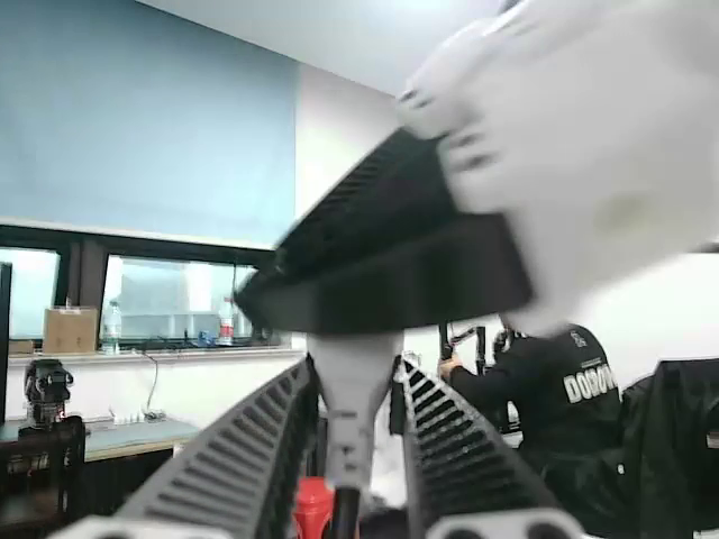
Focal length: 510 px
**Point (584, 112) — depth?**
Estimated at 0.3 feet.

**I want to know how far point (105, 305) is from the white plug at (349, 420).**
I'd say 7.2 feet.

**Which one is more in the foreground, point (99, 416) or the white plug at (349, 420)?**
The white plug at (349, 420), it seems.

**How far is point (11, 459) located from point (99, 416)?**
About 3.2 feet.

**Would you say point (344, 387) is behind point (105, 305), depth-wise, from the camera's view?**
no

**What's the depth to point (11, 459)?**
I'd estimate 3.4 feet.

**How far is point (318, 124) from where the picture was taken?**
The depth is 8.8 feet.

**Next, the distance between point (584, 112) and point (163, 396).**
Looks like 7.4 feet.

